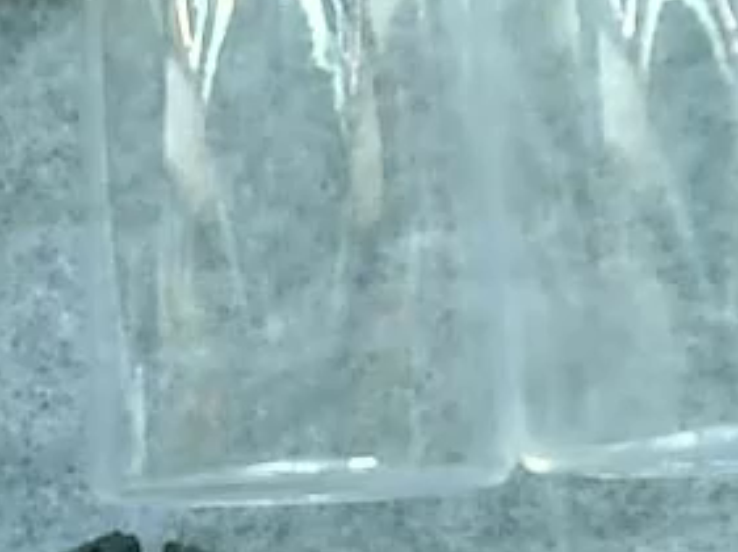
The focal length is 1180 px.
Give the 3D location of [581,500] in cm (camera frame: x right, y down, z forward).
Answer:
(2.4, 2.6, 13.9)

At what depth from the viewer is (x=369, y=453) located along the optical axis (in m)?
0.138

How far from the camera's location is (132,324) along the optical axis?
139mm

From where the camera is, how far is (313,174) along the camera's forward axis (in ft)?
0.474

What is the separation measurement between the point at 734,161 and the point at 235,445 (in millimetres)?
69

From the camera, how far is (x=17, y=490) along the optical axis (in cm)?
13.4

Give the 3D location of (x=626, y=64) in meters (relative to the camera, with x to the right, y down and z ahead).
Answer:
(0.031, -0.026, 0.151)

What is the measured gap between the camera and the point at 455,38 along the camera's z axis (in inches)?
5.88

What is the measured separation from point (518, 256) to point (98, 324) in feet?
0.167

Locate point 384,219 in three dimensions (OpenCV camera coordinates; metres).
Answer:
(0.002, -0.007, 0.144)

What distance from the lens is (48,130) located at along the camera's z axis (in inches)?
5.62

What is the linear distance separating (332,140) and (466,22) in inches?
0.88

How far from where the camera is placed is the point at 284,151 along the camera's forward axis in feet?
0.475

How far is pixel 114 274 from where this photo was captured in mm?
140

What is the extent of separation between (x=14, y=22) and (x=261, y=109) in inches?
1.28

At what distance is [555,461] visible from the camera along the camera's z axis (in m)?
0.140

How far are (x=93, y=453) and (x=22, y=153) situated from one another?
0.124 ft
